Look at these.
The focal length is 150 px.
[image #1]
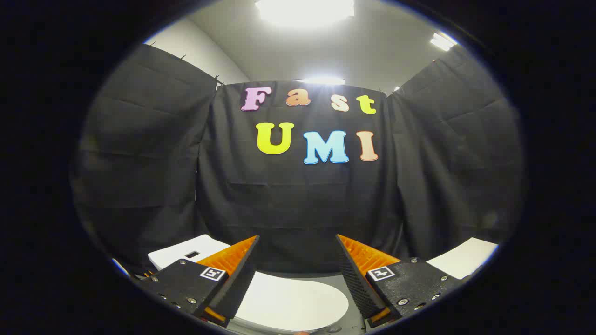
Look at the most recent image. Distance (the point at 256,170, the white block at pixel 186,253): 87.9 cm.
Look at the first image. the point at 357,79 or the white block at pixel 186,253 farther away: The point at 357,79.
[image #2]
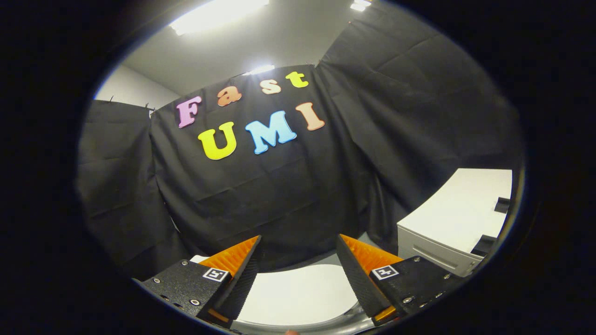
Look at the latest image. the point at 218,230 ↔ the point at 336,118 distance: 141.8 cm.
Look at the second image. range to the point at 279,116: 119.2 cm.
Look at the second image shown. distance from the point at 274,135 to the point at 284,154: 20.1 cm.
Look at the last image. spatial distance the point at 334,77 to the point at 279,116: 71.3 cm.
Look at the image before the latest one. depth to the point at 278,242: 105.9 cm.
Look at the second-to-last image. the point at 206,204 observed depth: 103.7 cm.
